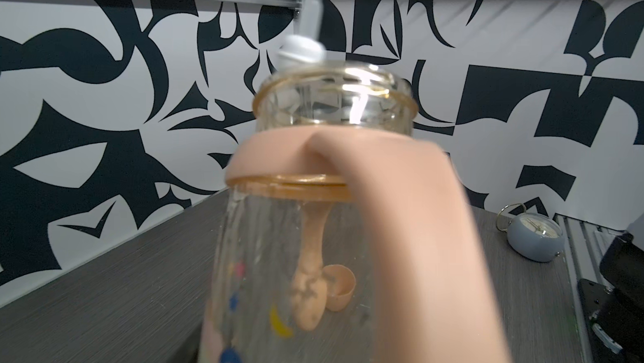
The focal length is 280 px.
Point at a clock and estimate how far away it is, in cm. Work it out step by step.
Location: (535, 235)
Edges: (519, 253), (540, 214)
Apparent size = √((540 − 519)² + (253 − 214)²) = 44 px
Real size ≈ 8.5 cm
Distance from the camera = focal length × real size / apparent size = 280 × 8.5 / 44 = 54.1 cm
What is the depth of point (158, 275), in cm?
45.6
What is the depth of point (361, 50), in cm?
78.1
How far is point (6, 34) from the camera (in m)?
0.364
